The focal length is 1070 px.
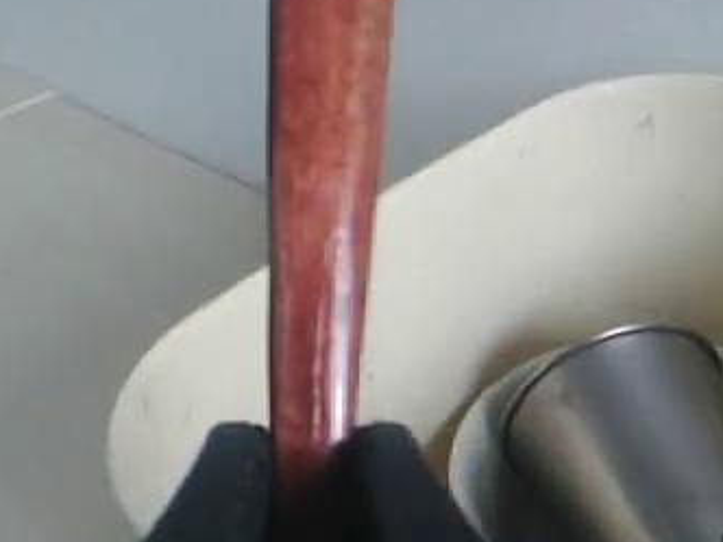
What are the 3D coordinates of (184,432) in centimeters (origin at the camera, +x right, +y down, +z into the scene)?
(-4.6, 4.2, 27.9)

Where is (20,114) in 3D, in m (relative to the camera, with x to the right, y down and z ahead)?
(-0.240, -0.110, 0.741)

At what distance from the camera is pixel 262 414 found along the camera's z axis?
0.307 m

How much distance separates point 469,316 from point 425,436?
0.043m

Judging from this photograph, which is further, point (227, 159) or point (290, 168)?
point (227, 159)

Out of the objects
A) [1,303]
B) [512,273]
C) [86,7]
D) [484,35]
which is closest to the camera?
[512,273]

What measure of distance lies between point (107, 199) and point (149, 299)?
0.114 meters

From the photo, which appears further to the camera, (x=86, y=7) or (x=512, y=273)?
(x=86, y=7)

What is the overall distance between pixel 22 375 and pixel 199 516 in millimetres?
440

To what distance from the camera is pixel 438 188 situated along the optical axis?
339 millimetres

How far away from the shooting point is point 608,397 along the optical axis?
339mm

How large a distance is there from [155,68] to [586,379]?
15.45 inches

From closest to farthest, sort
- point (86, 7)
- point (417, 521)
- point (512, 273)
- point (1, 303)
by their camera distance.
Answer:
point (417, 521) → point (512, 273) → point (1, 303) → point (86, 7)

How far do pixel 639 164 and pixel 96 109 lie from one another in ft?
1.473

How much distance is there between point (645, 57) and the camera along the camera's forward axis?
0.393 meters

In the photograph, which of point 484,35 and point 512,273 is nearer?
point 512,273

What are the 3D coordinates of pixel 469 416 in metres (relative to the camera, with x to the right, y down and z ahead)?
(0.036, 0.049, 0.369)

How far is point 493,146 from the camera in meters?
0.351

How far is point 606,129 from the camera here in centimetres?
37.6

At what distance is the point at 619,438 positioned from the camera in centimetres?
32.9

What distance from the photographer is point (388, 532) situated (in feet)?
0.304

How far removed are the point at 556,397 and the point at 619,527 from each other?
0.152ft

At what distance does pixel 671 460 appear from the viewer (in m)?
0.320
